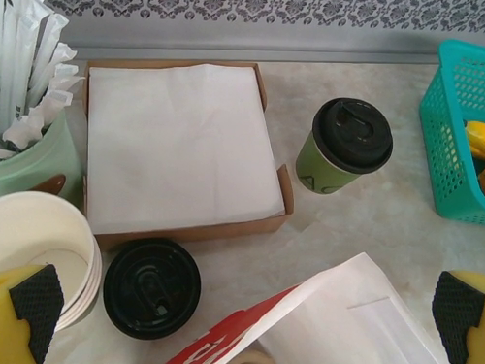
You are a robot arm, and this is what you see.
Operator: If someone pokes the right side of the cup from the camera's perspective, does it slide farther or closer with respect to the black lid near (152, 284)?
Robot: closer
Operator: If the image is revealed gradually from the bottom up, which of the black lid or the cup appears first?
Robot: the black lid
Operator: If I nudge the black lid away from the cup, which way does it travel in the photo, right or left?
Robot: left
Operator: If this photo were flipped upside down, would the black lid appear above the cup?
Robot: yes
